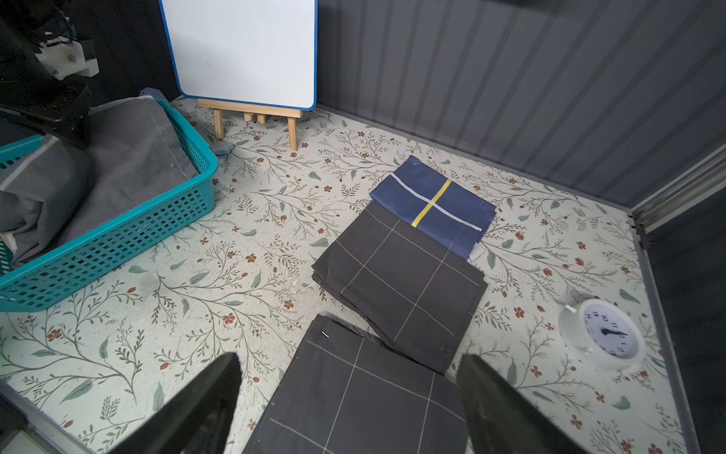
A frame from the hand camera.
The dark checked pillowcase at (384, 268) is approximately twenty-four centimetres in width.
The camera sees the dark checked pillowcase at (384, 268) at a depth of forty-two centimetres.
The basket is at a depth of thirty-five centimetres.
